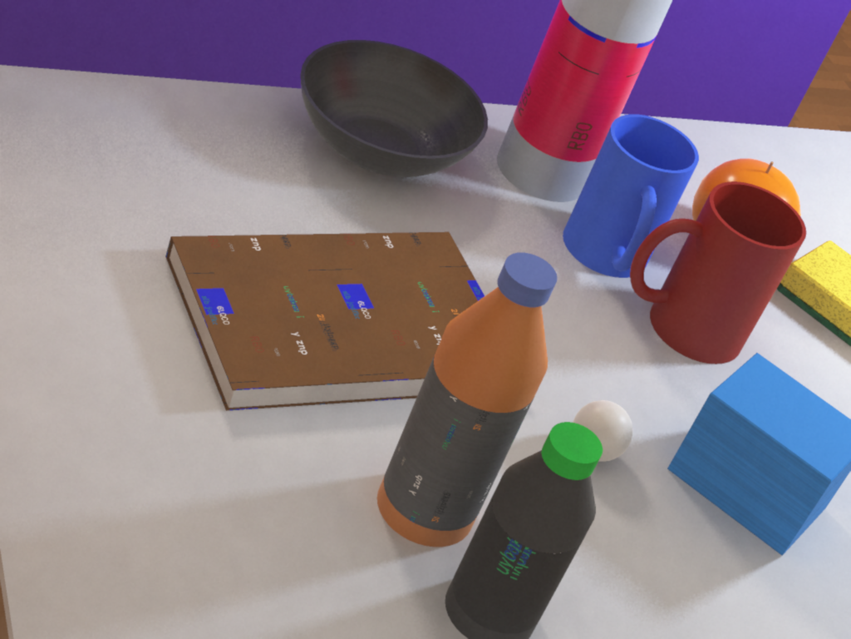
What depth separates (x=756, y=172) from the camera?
4.284ft

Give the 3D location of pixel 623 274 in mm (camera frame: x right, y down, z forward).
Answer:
(149, -34, 1282)

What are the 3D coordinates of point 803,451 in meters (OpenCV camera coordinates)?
(0.238, 0.083, 1.077)

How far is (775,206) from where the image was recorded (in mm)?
1223

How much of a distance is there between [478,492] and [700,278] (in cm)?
28.9

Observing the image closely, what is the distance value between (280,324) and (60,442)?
6.80 inches

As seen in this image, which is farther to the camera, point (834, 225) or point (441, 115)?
point (834, 225)

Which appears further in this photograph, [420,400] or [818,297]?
[818,297]

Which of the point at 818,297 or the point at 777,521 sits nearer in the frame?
the point at 777,521

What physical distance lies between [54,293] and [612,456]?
1.224 feet

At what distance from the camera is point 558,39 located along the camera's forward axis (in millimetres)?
1259

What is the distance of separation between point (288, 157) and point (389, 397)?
249mm

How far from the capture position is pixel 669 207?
1.250m

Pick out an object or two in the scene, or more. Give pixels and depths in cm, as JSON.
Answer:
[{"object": "ball", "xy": [607, 427], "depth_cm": 109.7}, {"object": "mug", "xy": [629, 192], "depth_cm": 123.4}]

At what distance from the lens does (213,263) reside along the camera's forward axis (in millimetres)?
1126

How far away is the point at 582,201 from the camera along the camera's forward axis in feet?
4.169

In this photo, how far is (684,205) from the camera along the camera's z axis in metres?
1.385

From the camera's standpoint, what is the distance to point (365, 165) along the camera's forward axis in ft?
4.122
